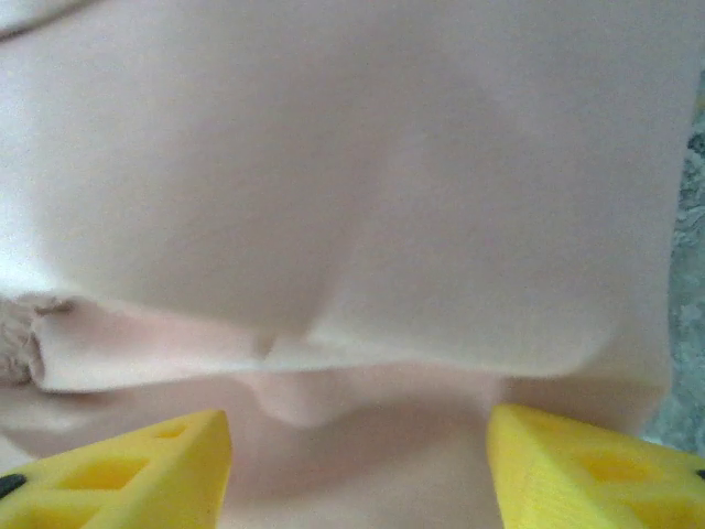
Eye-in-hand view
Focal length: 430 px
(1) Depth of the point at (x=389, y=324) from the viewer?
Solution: 9 cm.
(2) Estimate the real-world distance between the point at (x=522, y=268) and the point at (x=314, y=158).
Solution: 5 cm.
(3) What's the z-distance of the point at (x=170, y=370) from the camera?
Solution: 13 cm.
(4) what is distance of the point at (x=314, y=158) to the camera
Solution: 10 cm.
